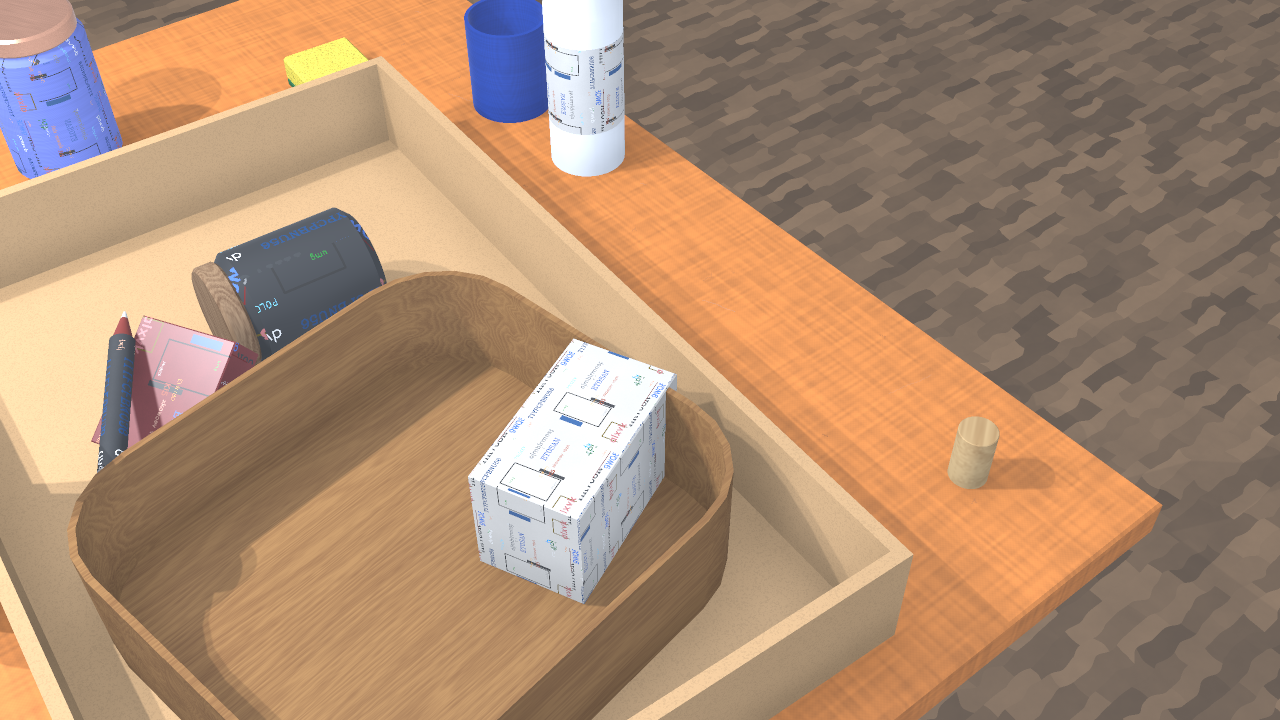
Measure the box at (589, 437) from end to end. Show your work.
Actual size ≈ 14.5 cm
Endpoints: (506, 571), (638, 361)
Apparent size = √((638 - 506)² + (571 - 361)²) = 248 px
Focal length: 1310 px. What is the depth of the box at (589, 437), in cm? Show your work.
Depth = focal length · actual size / apparent size = 1310 · 14.5 / 248 = 76.6 cm
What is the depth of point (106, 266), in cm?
96.7
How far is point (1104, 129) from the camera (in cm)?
232.0
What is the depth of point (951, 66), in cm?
246.7
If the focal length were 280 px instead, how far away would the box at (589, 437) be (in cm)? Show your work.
Depth = focal length · actual size / apparent size = 280 · 14.5 / 248 = 16.4 cm
